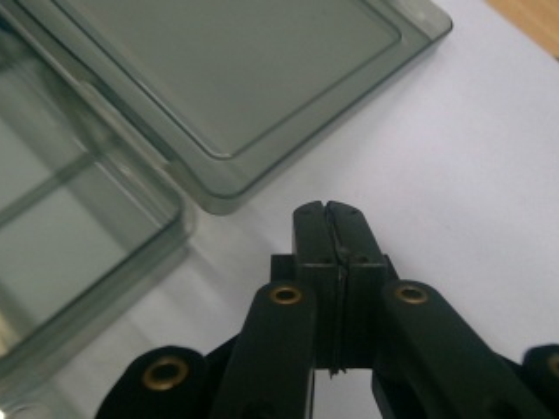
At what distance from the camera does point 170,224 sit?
124 millimetres

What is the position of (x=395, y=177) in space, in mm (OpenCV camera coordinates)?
(44, -12, 144)

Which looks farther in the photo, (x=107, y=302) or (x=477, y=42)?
(x=477, y=42)

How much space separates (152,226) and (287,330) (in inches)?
3.02

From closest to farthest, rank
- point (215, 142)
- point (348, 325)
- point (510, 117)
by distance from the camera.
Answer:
point (348, 325), point (215, 142), point (510, 117)

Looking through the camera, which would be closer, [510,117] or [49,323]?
[49,323]

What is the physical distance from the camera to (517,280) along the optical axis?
0.136 metres

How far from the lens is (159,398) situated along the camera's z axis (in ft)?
0.164

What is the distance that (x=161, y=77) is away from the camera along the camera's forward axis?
0.144 m

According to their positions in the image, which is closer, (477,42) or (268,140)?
(268,140)

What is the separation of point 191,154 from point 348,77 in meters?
0.072

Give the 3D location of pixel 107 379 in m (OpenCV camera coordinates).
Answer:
(-0.049, 0.049, 0.109)

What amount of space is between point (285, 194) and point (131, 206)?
52 millimetres

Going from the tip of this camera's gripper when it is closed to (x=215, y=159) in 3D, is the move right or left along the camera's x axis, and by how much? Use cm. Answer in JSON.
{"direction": "left", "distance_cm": 3.5}

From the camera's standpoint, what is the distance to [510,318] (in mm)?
131

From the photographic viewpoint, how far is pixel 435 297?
69mm

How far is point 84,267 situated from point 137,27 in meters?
0.096

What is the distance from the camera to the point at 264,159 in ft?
0.455

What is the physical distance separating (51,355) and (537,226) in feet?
0.567

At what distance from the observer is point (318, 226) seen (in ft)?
0.314

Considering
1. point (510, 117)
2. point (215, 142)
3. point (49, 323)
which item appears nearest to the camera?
point (49, 323)

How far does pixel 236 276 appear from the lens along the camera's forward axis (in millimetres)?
124

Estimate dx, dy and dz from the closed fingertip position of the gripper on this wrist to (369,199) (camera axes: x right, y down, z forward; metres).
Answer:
(0.021, -0.010, 0.027)

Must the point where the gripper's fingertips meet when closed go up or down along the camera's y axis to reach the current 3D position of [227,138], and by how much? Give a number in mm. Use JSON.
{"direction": "up", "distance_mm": 32}

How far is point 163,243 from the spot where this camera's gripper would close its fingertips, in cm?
5.0

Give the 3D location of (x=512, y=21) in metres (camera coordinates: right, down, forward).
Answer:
(0.133, -0.107, 0.211)

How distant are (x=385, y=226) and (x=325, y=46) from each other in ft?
0.264
